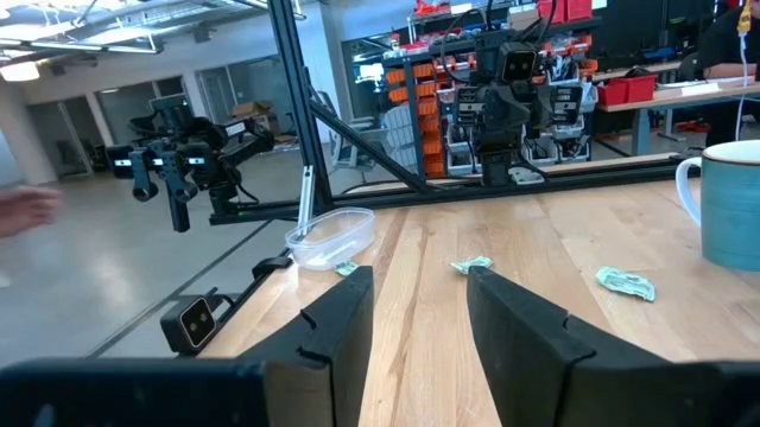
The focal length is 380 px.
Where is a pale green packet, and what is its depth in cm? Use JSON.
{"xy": [619, 280], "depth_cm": 40.5}
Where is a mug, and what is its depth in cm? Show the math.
Pixel: (727, 218)
Endpoints: (717, 145), (717, 263)
Apparent size = 263 - 145 = 118 px
Real size ~ 12.7 cm
Depth = focal length * real size / apparent size = 380 * 12.7 / 118 = 40.9 cm
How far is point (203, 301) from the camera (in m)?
0.434
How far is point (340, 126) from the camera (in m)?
0.745
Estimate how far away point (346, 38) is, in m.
4.578
